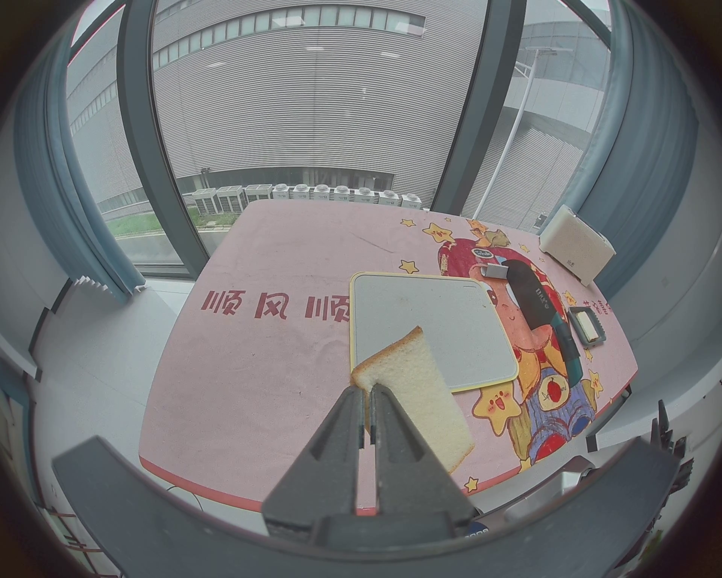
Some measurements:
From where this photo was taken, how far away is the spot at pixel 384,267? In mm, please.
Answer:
Somewhere near 348mm.
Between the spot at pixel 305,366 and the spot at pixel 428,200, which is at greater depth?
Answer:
The spot at pixel 428,200 is the farther one.
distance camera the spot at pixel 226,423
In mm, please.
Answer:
Its depth is about 167mm.
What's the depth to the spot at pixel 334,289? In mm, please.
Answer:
Roughly 305mm from the viewpoint.
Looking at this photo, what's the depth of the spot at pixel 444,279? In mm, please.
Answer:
Approximately 345mm.
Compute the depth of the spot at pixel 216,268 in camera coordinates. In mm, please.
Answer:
Around 304mm.
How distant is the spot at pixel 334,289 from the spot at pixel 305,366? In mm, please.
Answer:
My estimate is 125mm.
